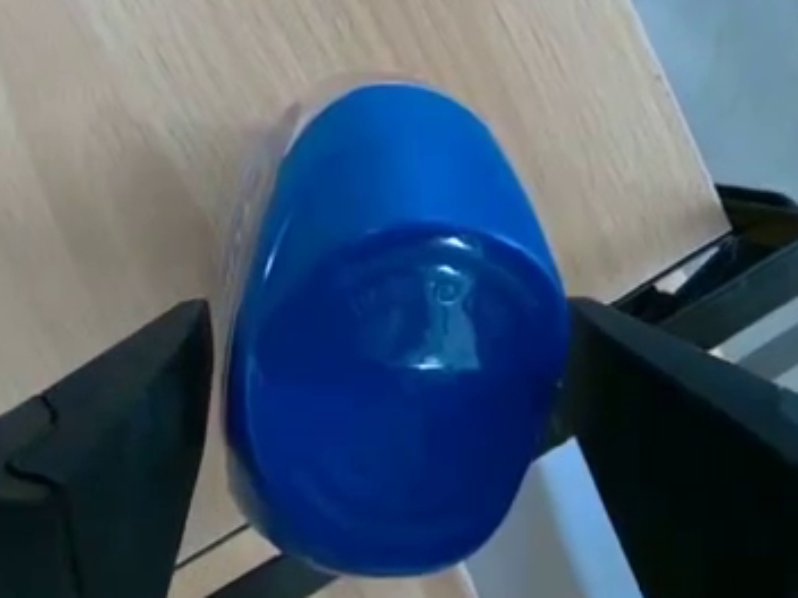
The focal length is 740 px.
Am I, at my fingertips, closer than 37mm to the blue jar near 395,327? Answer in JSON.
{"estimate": true}

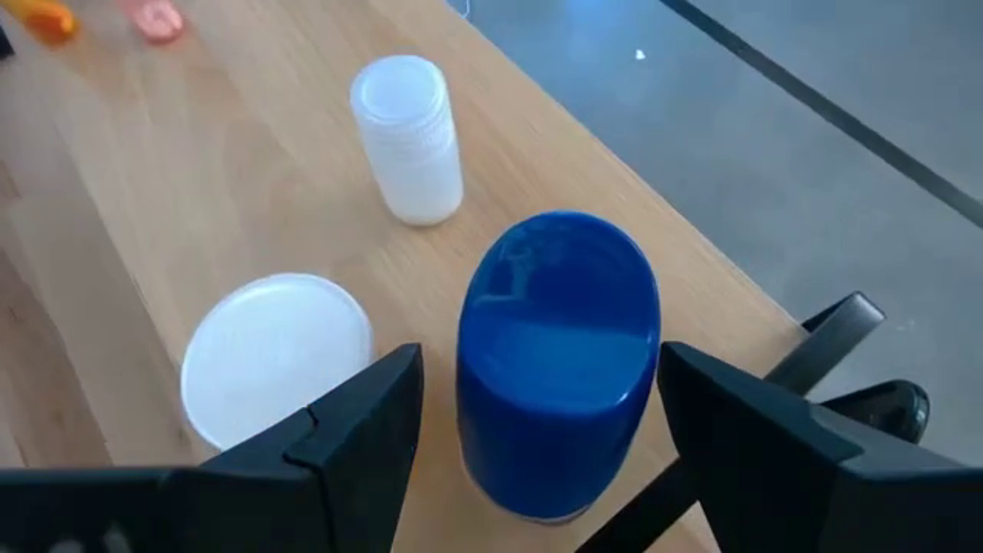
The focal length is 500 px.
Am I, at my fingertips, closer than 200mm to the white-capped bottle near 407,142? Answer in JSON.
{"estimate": true}

